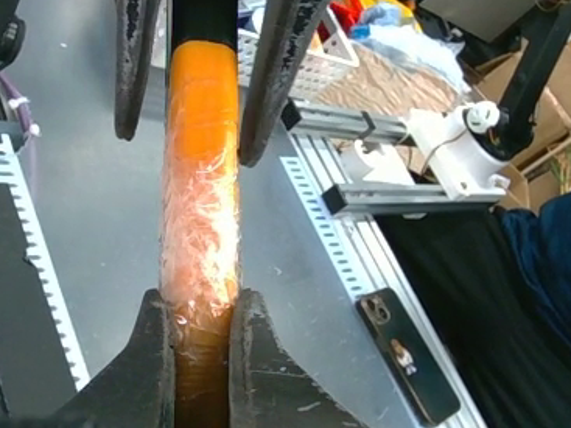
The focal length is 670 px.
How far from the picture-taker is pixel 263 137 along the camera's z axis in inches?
6.41

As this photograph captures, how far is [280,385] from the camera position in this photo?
9.3cm

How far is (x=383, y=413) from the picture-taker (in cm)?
66.0

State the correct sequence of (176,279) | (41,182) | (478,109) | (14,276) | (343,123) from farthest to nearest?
(478,109) → (343,123) → (41,182) → (14,276) → (176,279)

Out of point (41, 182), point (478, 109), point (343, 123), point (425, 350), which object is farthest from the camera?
point (478, 109)

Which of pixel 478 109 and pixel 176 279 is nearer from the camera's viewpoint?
pixel 176 279

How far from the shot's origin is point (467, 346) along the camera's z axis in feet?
3.237

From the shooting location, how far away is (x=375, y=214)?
34.34 inches

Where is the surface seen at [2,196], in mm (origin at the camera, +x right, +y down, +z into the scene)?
(-218, -13, 497)

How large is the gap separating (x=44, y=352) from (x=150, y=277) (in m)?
0.127

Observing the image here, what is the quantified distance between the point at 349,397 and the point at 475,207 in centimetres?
51.5

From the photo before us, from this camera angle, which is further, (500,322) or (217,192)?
(500,322)

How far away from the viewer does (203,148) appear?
0.142m

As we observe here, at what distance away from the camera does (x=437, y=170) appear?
0.998m

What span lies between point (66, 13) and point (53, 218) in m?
0.271

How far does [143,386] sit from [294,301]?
1.901 feet

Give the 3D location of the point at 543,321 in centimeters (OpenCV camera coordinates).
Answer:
(37.6, 15.8, 103.2)

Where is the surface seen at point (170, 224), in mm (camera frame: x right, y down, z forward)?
(-24, 2, 138)

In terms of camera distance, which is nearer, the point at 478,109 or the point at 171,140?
the point at 171,140

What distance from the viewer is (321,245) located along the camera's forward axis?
0.751 m

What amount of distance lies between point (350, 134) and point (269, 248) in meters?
0.294

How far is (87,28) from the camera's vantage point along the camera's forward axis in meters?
0.691

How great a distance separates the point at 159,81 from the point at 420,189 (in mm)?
406
